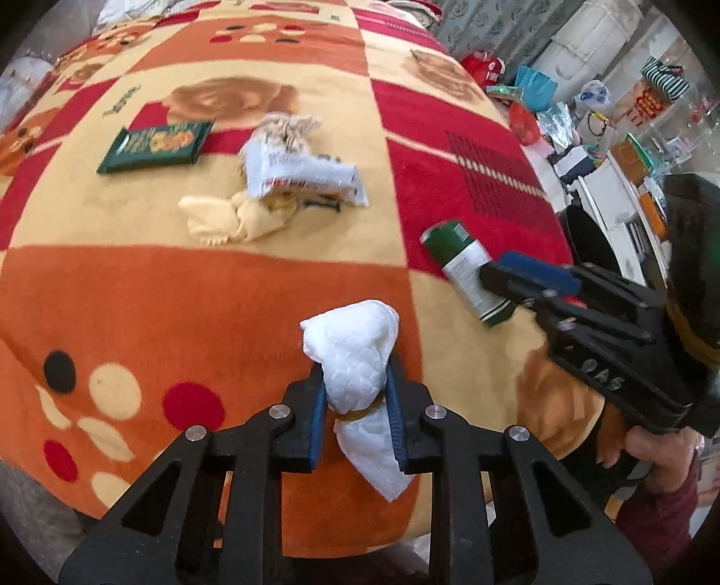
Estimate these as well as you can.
> Can you measure the crumpled white tissue at (x=353, y=356) to the yellow crumpled cloth at (x=230, y=218)? In cm, please. Answer in a sentence.
Measured point to point, the crumpled white tissue at (x=353, y=356) and the yellow crumpled cloth at (x=230, y=218) are 9.7 centimetres apart.
> Does the camera see the spot at (x=340, y=432) from a shorter distance than the yellow crumpled cloth at (x=230, y=218)? Answer yes or no.
yes
> depth from camera for the dark green packet at (x=155, y=146)
In cm, please. Answer in a sentence.
The camera sees the dark green packet at (x=155, y=146) at a depth of 13.9 centimetres.
